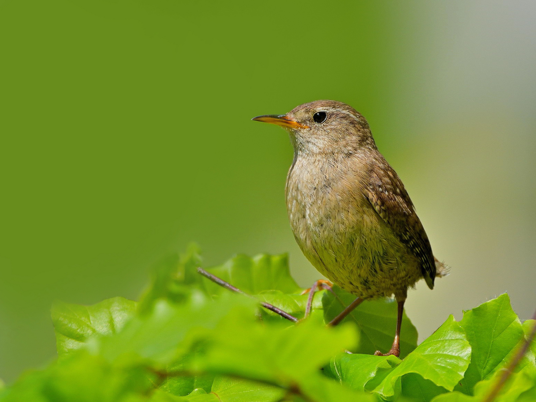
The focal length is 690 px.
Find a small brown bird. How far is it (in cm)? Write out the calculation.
Pixel: (353, 207)
Edge pixels: (302, 104), (398, 353)
Apparent span = sqrt((398 - 302)^2 + (353 - 104)^2) = 267 px
True span: about 8.1 cm
Depth = focal length * true span / apparent span = 690 * 8.1 / 267 = 20.9 cm
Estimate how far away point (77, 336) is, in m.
0.147
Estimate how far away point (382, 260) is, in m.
0.206
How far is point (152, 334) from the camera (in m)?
0.102
